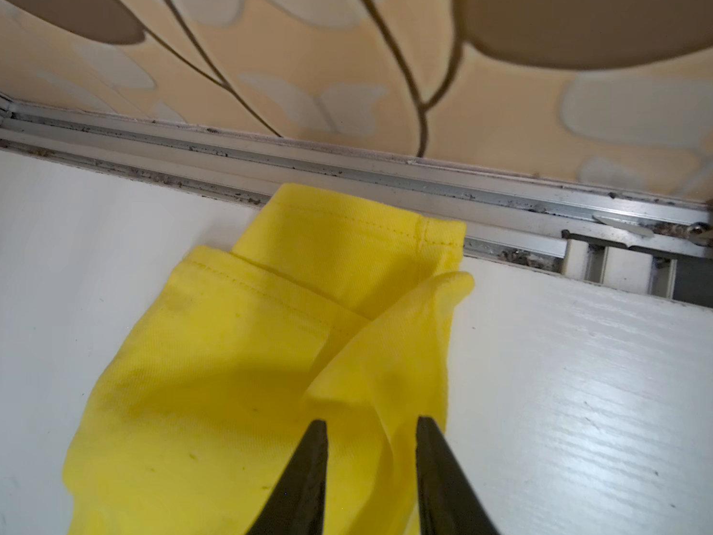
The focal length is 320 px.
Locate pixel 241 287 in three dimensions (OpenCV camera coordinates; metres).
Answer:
(-0.067, 0.010, 0.190)

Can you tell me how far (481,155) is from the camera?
209 millimetres

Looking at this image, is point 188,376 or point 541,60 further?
point 188,376

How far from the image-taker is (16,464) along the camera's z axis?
239mm

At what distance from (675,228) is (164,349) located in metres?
0.31

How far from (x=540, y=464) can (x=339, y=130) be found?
0.22m

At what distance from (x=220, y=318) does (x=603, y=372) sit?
0.648 feet

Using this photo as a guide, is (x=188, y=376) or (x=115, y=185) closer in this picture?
(x=188, y=376)

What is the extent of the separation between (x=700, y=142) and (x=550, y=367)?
0.397 feet

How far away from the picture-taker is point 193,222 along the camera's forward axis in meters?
0.23

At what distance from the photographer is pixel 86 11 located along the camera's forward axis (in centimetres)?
19.5

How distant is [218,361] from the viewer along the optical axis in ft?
0.61

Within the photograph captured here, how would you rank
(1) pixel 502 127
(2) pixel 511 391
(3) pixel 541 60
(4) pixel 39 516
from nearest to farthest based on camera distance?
(3) pixel 541 60 → (2) pixel 511 391 → (1) pixel 502 127 → (4) pixel 39 516

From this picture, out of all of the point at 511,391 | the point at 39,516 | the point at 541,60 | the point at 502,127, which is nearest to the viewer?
the point at 541,60

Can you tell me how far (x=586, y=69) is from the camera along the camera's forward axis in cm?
12.8

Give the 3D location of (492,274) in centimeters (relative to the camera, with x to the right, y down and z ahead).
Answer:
(7.1, 0.3, 16.8)

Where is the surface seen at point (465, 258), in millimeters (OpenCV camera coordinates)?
(59, -5, 174)

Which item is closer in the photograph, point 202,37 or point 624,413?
point 624,413

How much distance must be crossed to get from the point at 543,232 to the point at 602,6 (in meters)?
0.12

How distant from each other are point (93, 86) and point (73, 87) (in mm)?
33

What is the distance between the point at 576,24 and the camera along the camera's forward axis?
11.3cm

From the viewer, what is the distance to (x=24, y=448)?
9.41 inches

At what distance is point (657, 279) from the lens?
161 millimetres
